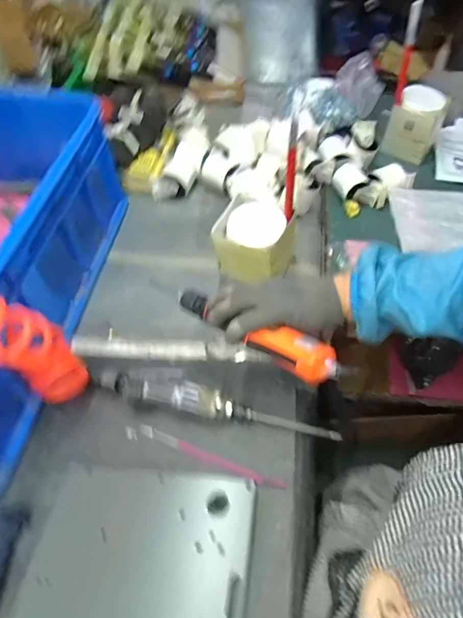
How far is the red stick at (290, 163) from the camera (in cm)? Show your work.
Opposite edges: (293, 117), (288, 222)
True size across the line of sight ≈ 15.9 cm
Size in pixels = sqrt((293 - 288)^2 + (222 - 117)^2) = 105 px
Focal length ≈ 390 px
Distance from the camera = focal length * true size / size in pixels = 390 * 15.9 / 105 = 59.1 cm
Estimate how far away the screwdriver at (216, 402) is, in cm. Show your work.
Opposite edges: (98, 385), (337, 432)
True size across the line of sight ≈ 33.3 cm
Size in pixels = sqrt((337 - 98)^2 + (432 - 385)^2) = 244 px
Distance from the camera = focal length * true size / size in pixels = 390 * 33.3 / 244 = 53.2 cm
